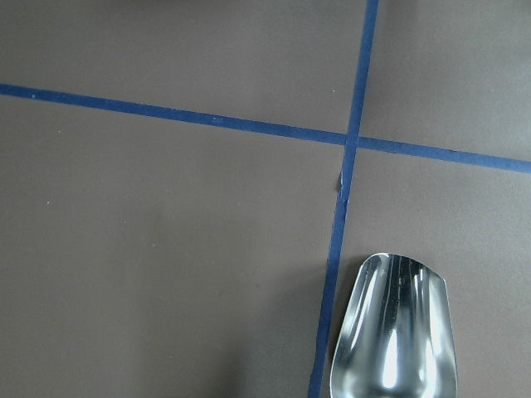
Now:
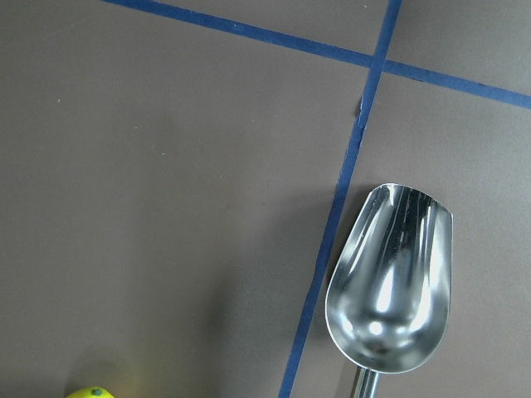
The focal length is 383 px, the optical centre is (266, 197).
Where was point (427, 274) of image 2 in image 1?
[429, 343]
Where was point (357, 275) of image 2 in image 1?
[359, 350]
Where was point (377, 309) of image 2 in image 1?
[384, 385]
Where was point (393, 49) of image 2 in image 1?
[365, 126]
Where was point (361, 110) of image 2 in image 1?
[342, 185]
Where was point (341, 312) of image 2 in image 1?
[347, 392]
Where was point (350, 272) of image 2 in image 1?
[352, 347]
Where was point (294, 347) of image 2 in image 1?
out of view
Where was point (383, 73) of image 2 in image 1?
[358, 149]
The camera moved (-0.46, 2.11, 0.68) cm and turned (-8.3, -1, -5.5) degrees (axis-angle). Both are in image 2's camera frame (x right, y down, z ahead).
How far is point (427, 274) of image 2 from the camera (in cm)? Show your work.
Match in image 1: (429, 343)
Lens distortion: small
Without the rotation = (429, 343) rotated by (8.3, 1, 5.5) degrees = (418, 298)
Parallax in y = 298 - 274 = 24 px
Pixels from centre = 298 - 197 = 101 px
Depth = (focal length * move down - pixels from centre * move ahead) / parallax = (383 * 2.11 - 101 * 0.68) / 24 = (808.13 - 68.68) / 24 = 739.45 / 24 = 30.8 cm
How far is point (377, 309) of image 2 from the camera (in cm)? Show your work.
Match in image 1: (384, 385)
Lens distortion: small
Without the rotation = (384, 385) rotated by (8.3, 1, 5.5) degrees = (369, 331)
Parallax in y = 331 - 309 = 22 px
Pixels from centre = 331 - 197 = 134 px
Depth = (focal length * move down - pixels from centre * move ahead) / parallax = (383 * 2.11 - 134 * 0.68) / 22 = (808.13 - 91.12) / 22 = 717.01 / 22 = 32.6 cm
